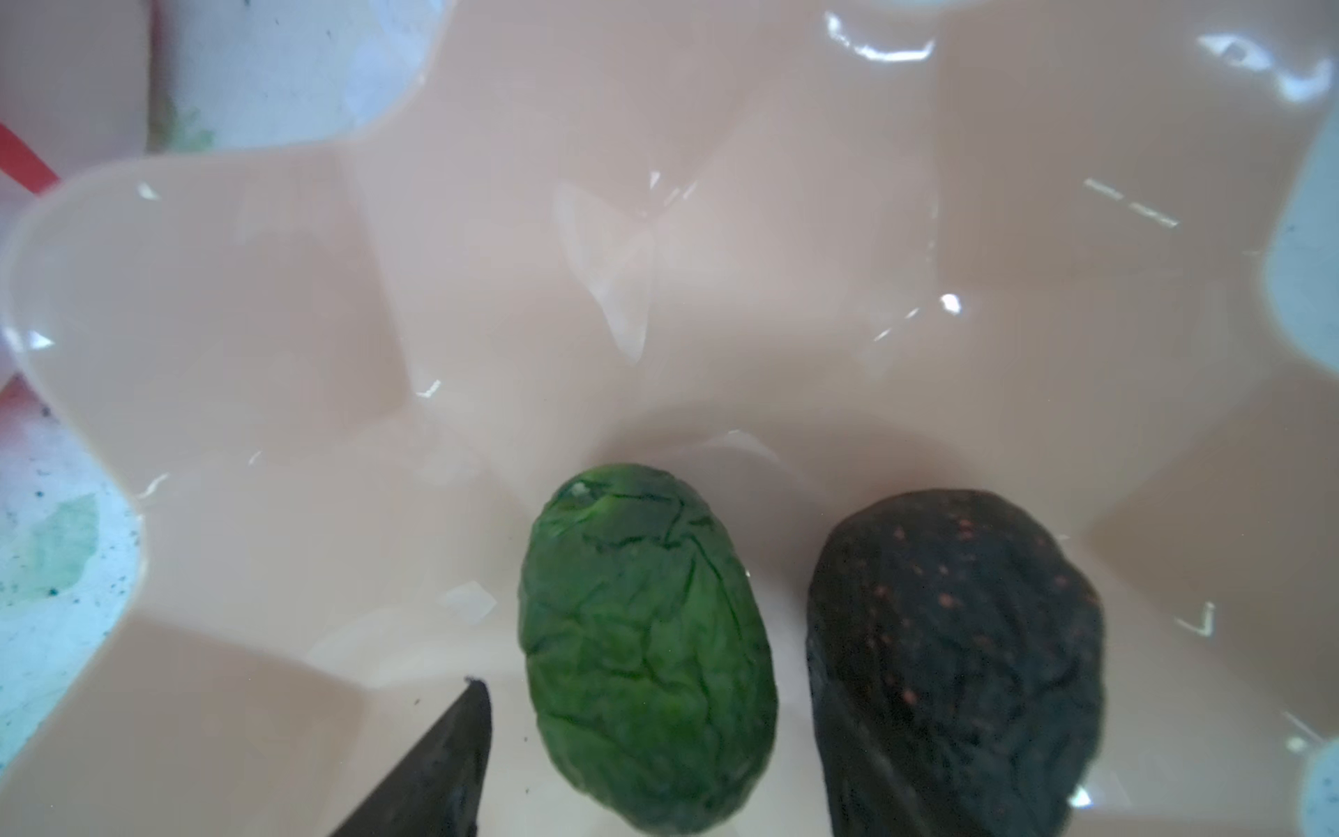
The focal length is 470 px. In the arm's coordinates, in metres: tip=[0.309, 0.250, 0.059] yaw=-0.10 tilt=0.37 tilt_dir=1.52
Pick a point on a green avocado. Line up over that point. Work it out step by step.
Green avocado: pixel (646, 646)
Going straight down, the gripper lands at: (650, 711)
Offset right in the image ≈ -0.001 m
Offset up in the image ≈ 0.012 m
Image right, in the arm's axes = (cos(yaw), sin(yaw)) = (cos(-0.10), sin(-0.10)) = (0.995, -0.100)
Image up, in the arm's axes = (-sin(yaw), cos(yaw)) = (0.100, 0.995)
Move = offset right × image right + offset up × image up = -0.001 × (0.995, -0.100) + 0.012 × (0.100, 0.995) = (0.000, 0.012) m
New position = tip + move = (0.309, 0.250) + (0.000, 0.012) = (0.309, 0.262) m
Length of the move = √(0.000² + 0.012²) = 0.012 m
Lined up before the move (within 0.02 m)? 0.012 < 0.02, so yes
